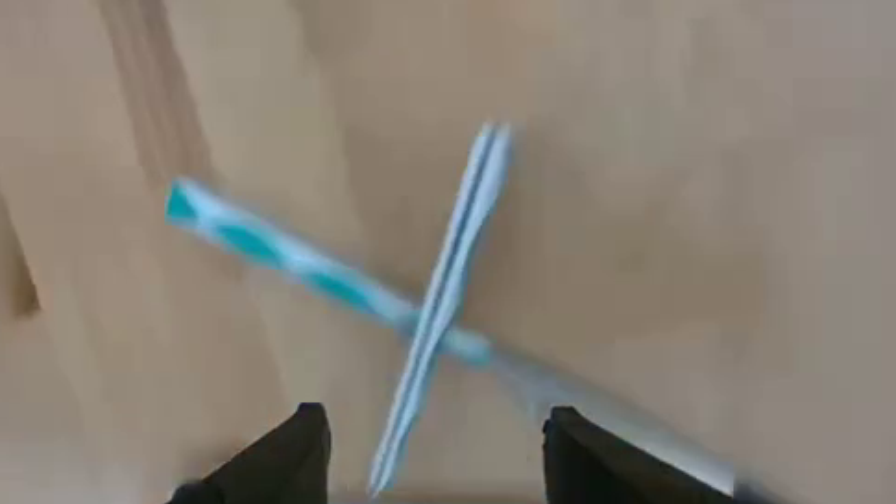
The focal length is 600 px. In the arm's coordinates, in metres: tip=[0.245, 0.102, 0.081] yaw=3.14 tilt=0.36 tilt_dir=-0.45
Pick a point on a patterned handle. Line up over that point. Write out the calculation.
Patterned handle: pixel (289, 257)
Spot straight below the gripper: (500, 333)
Offset right in the image: about -0.071 m
Offset up in the image: about 0.022 m
Image right, in the arm's axes = (cos(yaw), sin(yaw)) = (cos(3.14), sin(3.14)) = (-1.000, 0.002)
Image up, in the arm's axes = (-sin(yaw), cos(yaw)) = (-0.002, -1.000)
Move = offset right * image right + offset up * image up = -0.071 * (-1.000, 0.002) + 0.022 * (-0.002, -1.000) = (0.071, -0.022) m
New position = tip + move = (0.245, 0.102) + (0.071, -0.022) = (0.316, 0.080) m
Length of the move = sqrt(0.071^2 + (-0.022)^2) = 0.074 m
Lined up already (within 0.02 m)? 0.074 >= 0.02, so no
